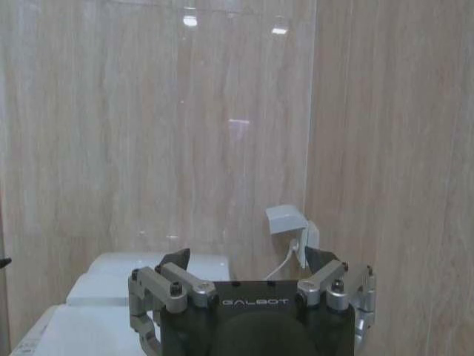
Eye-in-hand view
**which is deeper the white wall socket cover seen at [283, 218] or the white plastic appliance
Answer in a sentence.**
Ranking the white wall socket cover seen at [283, 218] and the white plastic appliance by depth, the farther comes out as the white wall socket cover.

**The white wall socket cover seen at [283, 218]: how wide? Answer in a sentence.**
The white wall socket cover seen at [283, 218] is approximately 0.107m in width.

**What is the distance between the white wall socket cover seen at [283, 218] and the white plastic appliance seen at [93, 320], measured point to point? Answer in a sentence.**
From the white wall socket cover seen at [283, 218] to the white plastic appliance seen at [93, 320] it is 0.532m.

